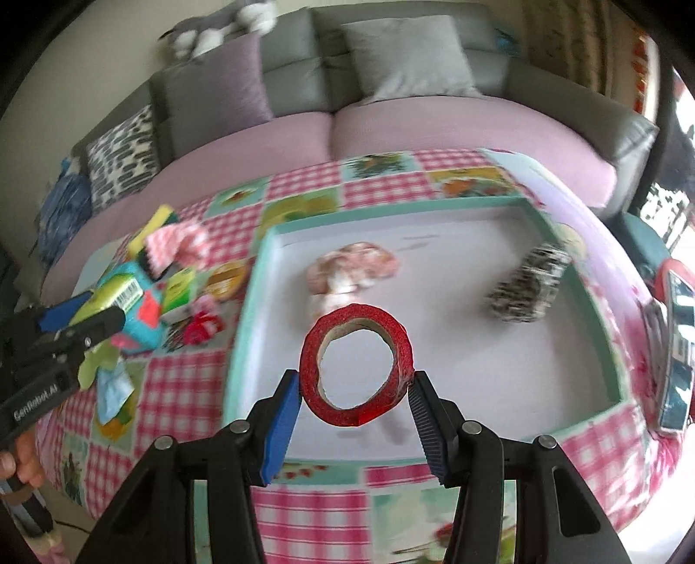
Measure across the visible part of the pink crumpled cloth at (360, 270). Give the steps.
Physical span ≈ 8.0 cm
Edges: (308, 291), (395, 256)
Apparent span = √((395 - 308)² + (291 - 256)²) = 94 px
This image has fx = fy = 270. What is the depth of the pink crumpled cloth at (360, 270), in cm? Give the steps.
Distance from the camera = focal length × physical span / apparent span = 270 × 8.0 / 94 = 23.0 cm
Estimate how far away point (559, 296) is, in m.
0.190
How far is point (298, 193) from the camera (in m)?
0.370
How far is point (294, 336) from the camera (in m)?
0.227
